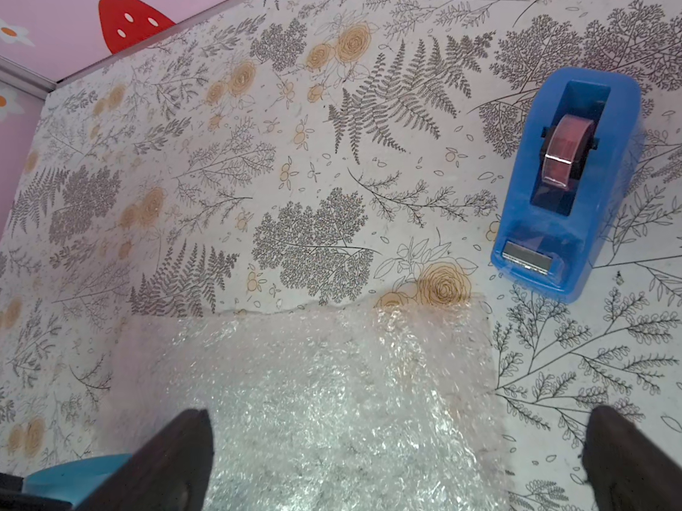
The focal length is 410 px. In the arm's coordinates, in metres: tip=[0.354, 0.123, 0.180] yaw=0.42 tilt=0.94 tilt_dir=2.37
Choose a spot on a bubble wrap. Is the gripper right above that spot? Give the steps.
Bubble wrap: at (347, 398)
Where the gripper would land: (529, 404)
Error right in the image ≈ -0.124 m
Error up in the image ≈ 0.000 m
Image right, in the arm's axes = (cos(yaw), sin(yaw)) = (cos(0.42), sin(0.42)) = (0.913, 0.408)
Image up, in the arm's axes = (-sin(yaw), cos(yaw)) = (-0.408, 0.913)
Move = error right × image right + error up × image up = -0.124 × (0.913, 0.408) + 0.000 × (-0.408, 0.913) = (-0.113, -0.051) m
New position = tip + move = (0.354, 0.123) + (-0.113, -0.051) = (0.241, 0.072) m
Length of the move = √((-0.113)² + (-0.051)²) = 0.124 m
Lined up (within 0.02 m)? 0.124 ≥ 0.02, so no
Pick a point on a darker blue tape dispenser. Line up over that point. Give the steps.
Darker blue tape dispenser: at (580, 148)
Where the gripper would land: (529, 404)
Error right in the image ≈ 0.050 m
Error up in the image ≈ 0.116 m
Image right, in the arm's axes = (cos(yaw), sin(yaw)) = (cos(0.42), sin(0.42)) = (0.913, 0.408)
Image up, in the arm's axes = (-sin(yaw), cos(yaw)) = (-0.408, 0.913)
Move = error right × image right + error up × image up = 0.050 × (0.913, 0.408) + 0.116 × (-0.408, 0.913) = (-0.002, 0.126) m
New position = tip + move = (0.354, 0.123) + (-0.002, 0.126) = (0.352, 0.249) m
Length of the move = √((-0.002)² + 0.126²) = 0.126 m
Lined up to begin with (within 0.02 m)? 0.126 ≥ 0.02, so no
